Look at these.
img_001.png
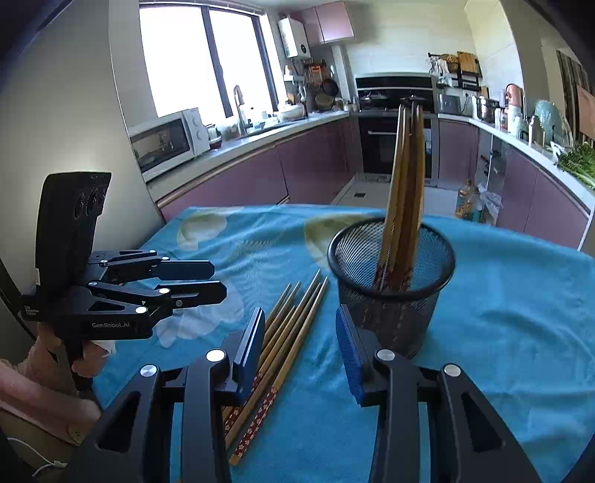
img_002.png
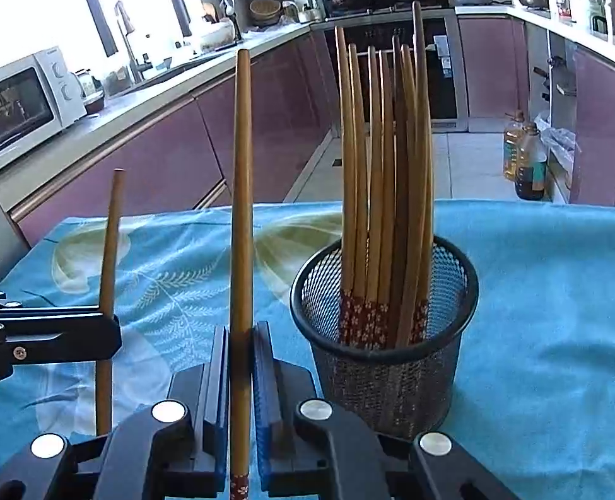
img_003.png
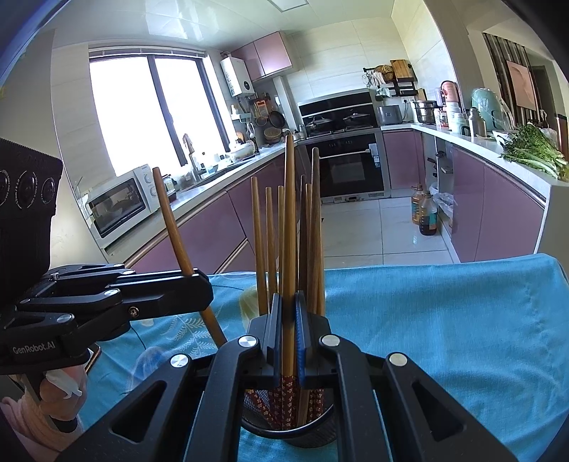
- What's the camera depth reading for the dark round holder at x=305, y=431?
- roughly 8.8 centimetres
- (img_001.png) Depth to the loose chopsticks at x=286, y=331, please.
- roughly 21.6 centimetres
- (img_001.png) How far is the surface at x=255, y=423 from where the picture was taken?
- roughly 14.7 centimetres
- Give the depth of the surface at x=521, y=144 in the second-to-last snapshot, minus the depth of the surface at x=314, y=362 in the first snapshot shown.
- 134.2 centimetres
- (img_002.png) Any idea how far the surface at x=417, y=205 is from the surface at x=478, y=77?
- roughly 232.1 centimetres
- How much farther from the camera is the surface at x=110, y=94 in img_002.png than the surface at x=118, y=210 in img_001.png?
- 91.1 centimetres
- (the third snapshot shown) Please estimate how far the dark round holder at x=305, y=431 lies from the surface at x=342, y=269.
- roughly 25.4 centimetres
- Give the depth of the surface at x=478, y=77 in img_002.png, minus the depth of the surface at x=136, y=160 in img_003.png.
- 78.6 centimetres
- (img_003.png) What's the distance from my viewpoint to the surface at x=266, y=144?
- roughly 255.3 centimetres
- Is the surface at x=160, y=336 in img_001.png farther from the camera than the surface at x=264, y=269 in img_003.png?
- yes
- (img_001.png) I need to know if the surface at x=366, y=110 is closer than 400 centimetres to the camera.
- yes
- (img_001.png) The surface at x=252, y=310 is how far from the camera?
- roughly 25.3 centimetres
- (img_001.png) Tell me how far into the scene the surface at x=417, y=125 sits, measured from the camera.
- roughly 14.7 centimetres
